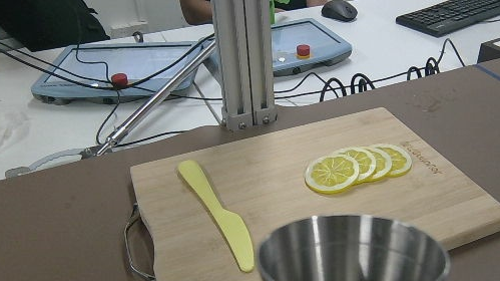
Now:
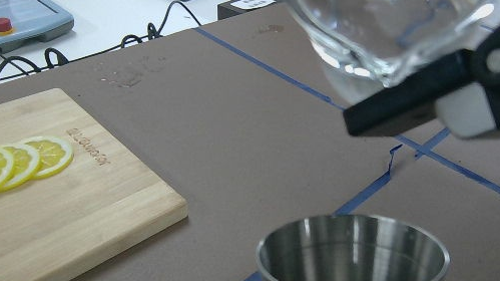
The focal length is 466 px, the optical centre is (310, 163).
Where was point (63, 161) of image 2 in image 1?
[407, 165]
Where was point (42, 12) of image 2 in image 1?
[328, 41]
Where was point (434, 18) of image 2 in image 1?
out of view
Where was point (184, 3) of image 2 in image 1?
[438, 39]
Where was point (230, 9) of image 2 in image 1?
[494, 48]
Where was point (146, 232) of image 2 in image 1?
[482, 233]
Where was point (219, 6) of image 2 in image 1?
[483, 45]
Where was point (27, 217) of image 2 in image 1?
[392, 204]
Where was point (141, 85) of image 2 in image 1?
[441, 112]
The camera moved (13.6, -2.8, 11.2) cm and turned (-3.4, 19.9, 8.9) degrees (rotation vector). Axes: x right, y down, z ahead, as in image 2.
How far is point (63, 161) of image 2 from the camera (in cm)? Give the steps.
In image 1: (407, 165)
Lens distortion: small
Corrected for the turn = (407, 165) rotated by (3.4, -19.9, -8.9) degrees = (241, 135)
Shift in x = 241 − 63 = 178 px
Pixels from centre = 241 − 310 = -69 px
Depth = (focal length × move right − pixels from centre × move ahead) ÷ shift = (466 × 13.6 − (-69) × 11.2) ÷ 178 = (6337.6 − (-772.8)) ÷ 178 = 7110.4 ÷ 178 = 39.9 cm
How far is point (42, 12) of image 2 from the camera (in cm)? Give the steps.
In image 1: (328, 41)
Lens distortion: small
Corrected for the turn = (328, 41) rotated by (3.4, -19.9, -8.9) degrees = (137, 15)
Shift in x = 137 − 42 = 95 px
Pixels from centre = 137 − 310 = -173 px
Depth = (focal length × move right − pixels from centre × move ahead) ÷ shift = (466 × 13.6 − (-173) × 11.2) ÷ 95 = (6337.6 − (-1937.6)) ÷ 95 = 8275.2 ÷ 95 = 87.1 cm
